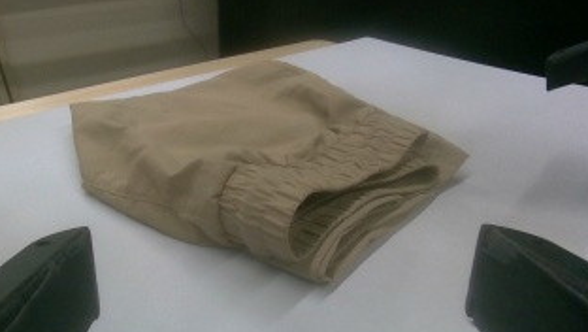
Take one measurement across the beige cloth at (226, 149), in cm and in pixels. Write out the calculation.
True size ≈ 27.5 cm
Edges: (81, 104), (414, 208)
Apparent size = sqrt((414 - 81)^2 + (208 - 104)^2) = 349 px
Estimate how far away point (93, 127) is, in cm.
31.3
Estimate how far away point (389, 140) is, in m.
0.29
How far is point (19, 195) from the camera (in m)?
0.28
